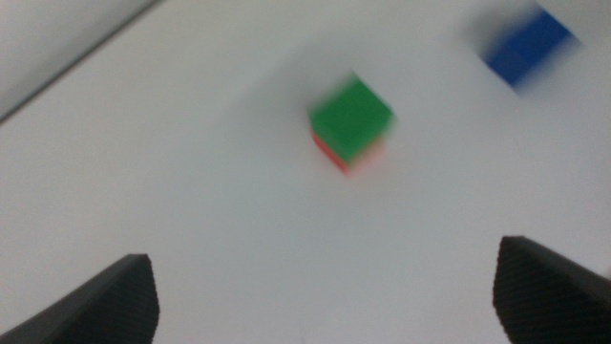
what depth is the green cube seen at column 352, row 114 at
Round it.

13 in from the camera.

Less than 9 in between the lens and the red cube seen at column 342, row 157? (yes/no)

No

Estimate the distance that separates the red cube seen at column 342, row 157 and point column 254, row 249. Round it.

That's roughly 5 in.

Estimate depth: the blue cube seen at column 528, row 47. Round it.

Roughly 15 in.

